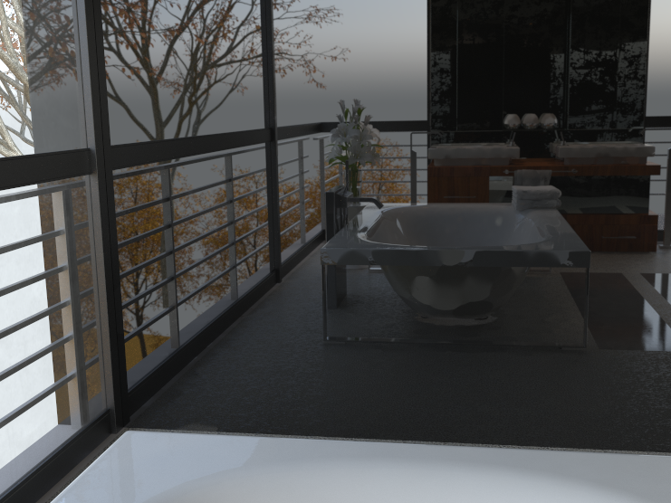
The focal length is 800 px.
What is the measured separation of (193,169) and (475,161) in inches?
39.5

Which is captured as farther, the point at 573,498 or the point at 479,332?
the point at 479,332

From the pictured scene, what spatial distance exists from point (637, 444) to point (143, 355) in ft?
5.98

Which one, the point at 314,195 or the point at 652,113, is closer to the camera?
the point at 652,113

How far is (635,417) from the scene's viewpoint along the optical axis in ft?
9.14

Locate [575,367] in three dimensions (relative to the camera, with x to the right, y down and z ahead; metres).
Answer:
(0.84, 0.40, 2.79)

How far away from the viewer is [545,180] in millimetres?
2694

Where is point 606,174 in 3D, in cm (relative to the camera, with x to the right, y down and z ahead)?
(90, -26, 266)

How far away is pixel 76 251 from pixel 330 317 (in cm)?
404

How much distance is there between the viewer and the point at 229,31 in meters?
2.78

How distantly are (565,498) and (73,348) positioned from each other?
5.36 metres

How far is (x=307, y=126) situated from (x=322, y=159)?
0.42ft

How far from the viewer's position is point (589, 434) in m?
2.82

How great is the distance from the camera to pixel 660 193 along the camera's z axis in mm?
2638

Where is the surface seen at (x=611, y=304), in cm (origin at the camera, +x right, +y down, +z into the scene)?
(94, 18, 273)

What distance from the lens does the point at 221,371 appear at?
3013 millimetres

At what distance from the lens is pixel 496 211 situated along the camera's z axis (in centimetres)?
274

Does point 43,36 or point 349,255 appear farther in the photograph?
point 43,36

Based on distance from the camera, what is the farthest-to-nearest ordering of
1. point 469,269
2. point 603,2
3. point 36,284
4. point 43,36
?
1. point 43,36
2. point 36,284
3. point 469,269
4. point 603,2

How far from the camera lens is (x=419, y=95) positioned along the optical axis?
2711 mm

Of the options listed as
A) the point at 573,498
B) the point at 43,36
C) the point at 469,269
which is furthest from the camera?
the point at 43,36

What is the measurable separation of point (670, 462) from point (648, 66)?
146 cm

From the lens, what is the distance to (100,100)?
9.52 ft
